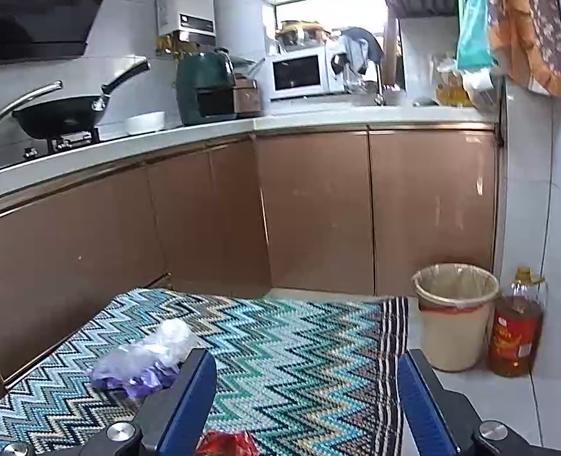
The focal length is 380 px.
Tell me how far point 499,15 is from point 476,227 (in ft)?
2.43

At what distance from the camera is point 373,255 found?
1.43m

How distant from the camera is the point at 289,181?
1.49 m

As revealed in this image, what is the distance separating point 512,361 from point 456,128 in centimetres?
78.6

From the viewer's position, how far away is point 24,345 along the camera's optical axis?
0.62 metres

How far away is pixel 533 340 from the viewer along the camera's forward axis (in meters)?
0.95

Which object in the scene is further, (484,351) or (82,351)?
(484,351)

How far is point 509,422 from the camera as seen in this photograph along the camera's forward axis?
0.83m

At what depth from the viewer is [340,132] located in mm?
1346

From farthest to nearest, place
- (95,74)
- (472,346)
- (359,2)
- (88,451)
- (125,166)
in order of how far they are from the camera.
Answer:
1. (359,2)
2. (95,74)
3. (472,346)
4. (125,166)
5. (88,451)

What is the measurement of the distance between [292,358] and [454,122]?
1.00 meters

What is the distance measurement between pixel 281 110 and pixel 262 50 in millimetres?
377

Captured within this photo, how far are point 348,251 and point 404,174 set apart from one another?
37.5 centimetres

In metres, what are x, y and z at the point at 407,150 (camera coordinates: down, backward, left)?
(-0.274, -1.260, -0.435)

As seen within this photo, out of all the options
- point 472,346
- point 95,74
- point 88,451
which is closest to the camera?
point 88,451

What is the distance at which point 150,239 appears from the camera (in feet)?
3.24

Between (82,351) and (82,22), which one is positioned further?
(82,22)

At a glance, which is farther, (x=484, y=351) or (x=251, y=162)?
(x=251, y=162)

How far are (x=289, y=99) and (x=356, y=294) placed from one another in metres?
1.08

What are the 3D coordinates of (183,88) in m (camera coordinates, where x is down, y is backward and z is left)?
(-0.601, -1.531, 0.419)

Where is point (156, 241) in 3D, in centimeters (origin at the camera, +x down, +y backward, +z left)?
(3.3, -101.4, 34.0)

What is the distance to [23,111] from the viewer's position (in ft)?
2.99

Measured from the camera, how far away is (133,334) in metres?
0.64
